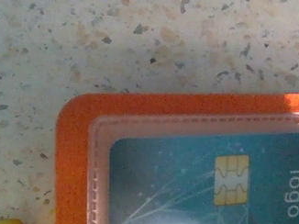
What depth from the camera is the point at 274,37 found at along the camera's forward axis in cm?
9.4

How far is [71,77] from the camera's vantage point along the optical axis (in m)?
0.094

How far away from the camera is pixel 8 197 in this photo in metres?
0.096

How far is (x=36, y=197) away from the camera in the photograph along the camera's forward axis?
9.6 centimetres

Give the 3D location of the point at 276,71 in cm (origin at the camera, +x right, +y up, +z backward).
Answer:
(3.4, 1.1, -9.5)

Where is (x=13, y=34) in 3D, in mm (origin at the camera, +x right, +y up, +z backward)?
(-35, 20, -92)

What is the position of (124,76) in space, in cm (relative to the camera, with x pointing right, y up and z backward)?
(-0.6, 0.9, -9.4)

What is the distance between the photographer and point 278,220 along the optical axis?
0.084 m

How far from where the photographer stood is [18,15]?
92 mm

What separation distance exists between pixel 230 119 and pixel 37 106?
4.9 centimetres

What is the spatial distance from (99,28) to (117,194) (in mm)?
42

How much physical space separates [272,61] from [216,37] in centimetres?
1.7

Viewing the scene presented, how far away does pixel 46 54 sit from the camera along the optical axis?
0.093m

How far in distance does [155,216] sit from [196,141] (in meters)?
0.019

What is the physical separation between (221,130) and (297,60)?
3.3cm

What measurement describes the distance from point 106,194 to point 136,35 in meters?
0.041

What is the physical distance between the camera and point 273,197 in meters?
0.083

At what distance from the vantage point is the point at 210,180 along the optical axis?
3.17 inches
